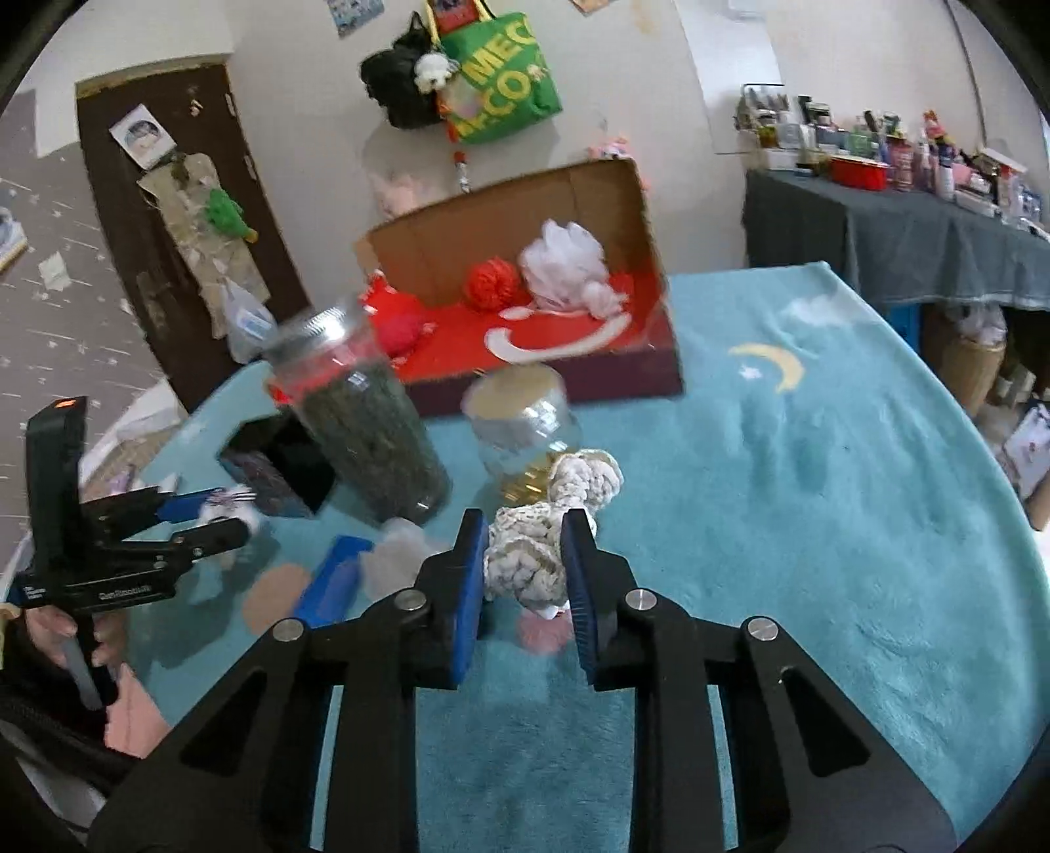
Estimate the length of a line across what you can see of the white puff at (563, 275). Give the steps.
Physical size ≈ 8.6 cm
Endpoints: (529, 290), (604, 258)
Size in pixels = √((604 − 529)² + (290 − 258)²) = 82 px
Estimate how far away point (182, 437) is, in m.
0.504
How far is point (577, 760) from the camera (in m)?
0.103
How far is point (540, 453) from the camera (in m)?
0.158
